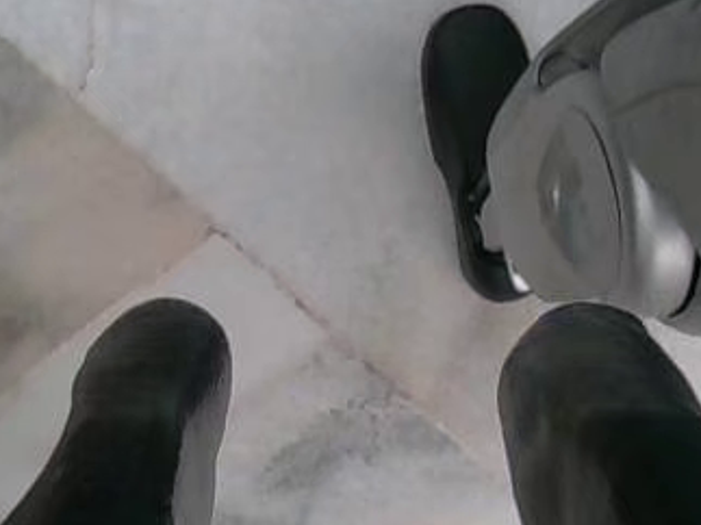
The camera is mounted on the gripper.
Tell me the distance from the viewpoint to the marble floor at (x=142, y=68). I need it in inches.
21.8
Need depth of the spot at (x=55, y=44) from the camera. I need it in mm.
548
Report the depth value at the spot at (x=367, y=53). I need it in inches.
21.8
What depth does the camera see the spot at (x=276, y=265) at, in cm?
58.8
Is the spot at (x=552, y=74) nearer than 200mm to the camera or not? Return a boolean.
False
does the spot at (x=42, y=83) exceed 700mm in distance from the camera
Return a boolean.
False
